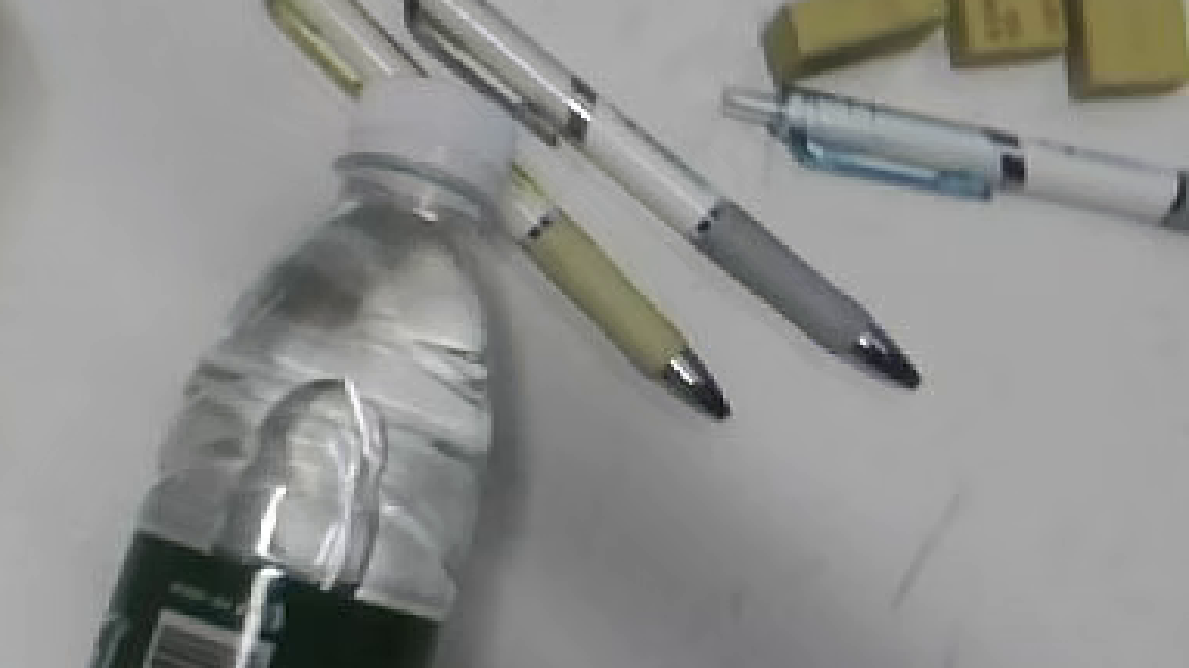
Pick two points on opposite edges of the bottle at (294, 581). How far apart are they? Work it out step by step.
Physical span: about 5.6 cm
Edge pixels: (136, 534), (445, 626)
Apparent span = sqrt((445 - 136)^2 + (626 - 534)^2) = 322 px
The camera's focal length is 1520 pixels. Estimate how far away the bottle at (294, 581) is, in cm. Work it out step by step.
Distance from the camera = focal length * physical span / apparent span = 1520 * 5.6 / 322 = 26.4 cm
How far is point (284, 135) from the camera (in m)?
0.323
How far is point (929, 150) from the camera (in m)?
0.321
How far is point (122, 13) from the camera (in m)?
0.326
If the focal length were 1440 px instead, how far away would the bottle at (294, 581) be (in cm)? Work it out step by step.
Distance from the camera = focal length * physical span / apparent span = 1440 * 5.6 / 322 = 25.0 cm
